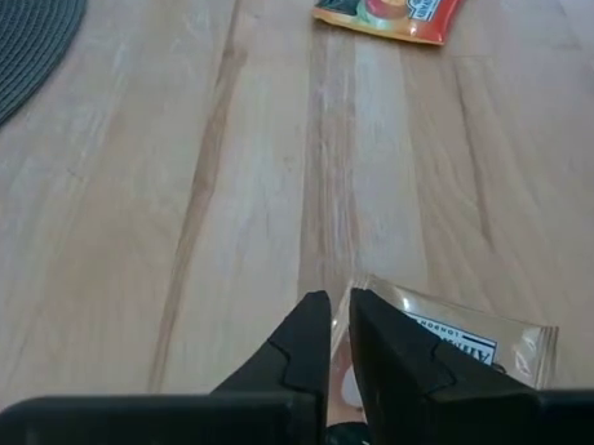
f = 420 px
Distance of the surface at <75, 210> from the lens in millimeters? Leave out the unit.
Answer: 172
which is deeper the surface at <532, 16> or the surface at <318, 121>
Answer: surface at <532, 16>
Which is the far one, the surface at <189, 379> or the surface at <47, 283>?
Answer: surface at <47, 283>
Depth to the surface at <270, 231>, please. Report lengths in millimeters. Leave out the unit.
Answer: 162
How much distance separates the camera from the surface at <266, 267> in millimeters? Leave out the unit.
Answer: 154
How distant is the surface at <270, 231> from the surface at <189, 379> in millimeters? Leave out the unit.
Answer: 61
